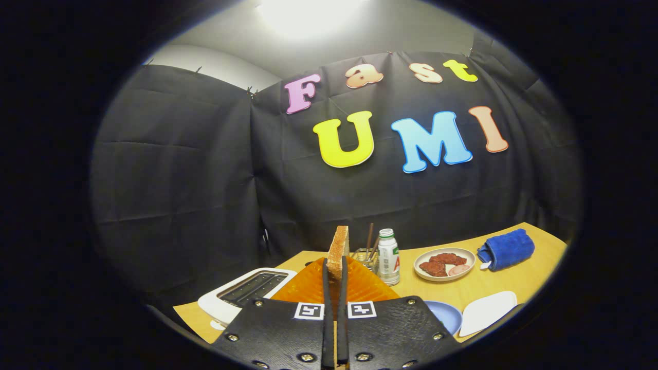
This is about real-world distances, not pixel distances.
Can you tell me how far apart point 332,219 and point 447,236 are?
1.962 ft

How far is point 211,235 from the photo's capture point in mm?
698

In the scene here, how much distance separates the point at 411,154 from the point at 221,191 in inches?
40.81

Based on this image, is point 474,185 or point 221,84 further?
point 221,84

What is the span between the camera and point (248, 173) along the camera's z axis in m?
1.00

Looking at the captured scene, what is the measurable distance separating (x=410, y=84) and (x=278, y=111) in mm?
910

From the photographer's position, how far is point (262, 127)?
102.1cm

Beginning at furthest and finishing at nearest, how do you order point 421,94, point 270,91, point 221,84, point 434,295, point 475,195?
point 270,91
point 221,84
point 421,94
point 475,195
point 434,295

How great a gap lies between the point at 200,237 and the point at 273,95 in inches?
48.72

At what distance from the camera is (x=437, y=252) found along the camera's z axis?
0.47 metres

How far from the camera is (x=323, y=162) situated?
0.90 m

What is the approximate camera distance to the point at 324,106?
93.4 cm

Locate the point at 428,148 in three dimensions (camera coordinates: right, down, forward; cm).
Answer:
(45.2, -23.6, 69.6)

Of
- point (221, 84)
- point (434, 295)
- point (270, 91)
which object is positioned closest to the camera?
point (434, 295)

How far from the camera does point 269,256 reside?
3.332 feet

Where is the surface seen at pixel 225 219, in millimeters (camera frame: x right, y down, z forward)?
(-614, 178, 799)

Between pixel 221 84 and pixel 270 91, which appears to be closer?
pixel 221 84

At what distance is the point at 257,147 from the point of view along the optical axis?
1.03 meters

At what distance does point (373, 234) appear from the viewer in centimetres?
78.4

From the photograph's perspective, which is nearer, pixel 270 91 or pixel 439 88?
pixel 439 88

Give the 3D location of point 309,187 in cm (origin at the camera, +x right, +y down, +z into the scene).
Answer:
(-13.7, -2.4, 91.6)

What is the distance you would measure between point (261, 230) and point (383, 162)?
89.0 centimetres

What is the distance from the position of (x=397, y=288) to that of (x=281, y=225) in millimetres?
795
